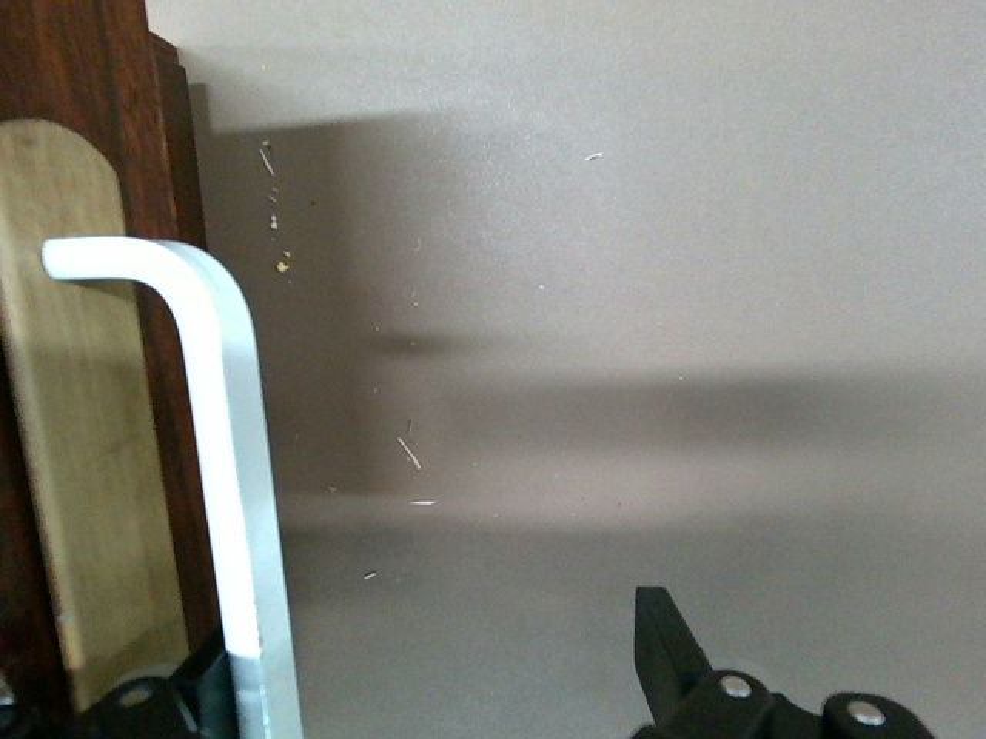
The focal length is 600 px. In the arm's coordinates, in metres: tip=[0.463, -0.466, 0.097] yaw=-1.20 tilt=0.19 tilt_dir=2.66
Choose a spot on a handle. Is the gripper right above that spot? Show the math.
Handle: pixel (233, 464)
Going straight down, the gripper lands at: (508, 465)
Error right in the picture ~ -0.030 m
Error up in the picture ~ 0.057 m
Picture right, in the arm's axes = (cos(yaw), sin(yaw)) = (cos(-1.20), sin(-1.20)) = (0.362, -0.932)
Picture up, in the arm's axes = (-sin(yaw), cos(yaw)) = (0.932, 0.362)
Move = error right * picture right + error up * picture up = -0.030 * (0.362, -0.932) + 0.057 * (0.932, 0.362) = (0.042, 0.049) m
Target = tip + move = (0.463, -0.466) + (0.042, 0.049) = (0.505, -0.417) m
Length of the move = sqrt(0.042**2 + 0.049**2) = 0.065 m
Lined up (within 0.02 m)? 0.065 >= 0.02, so no
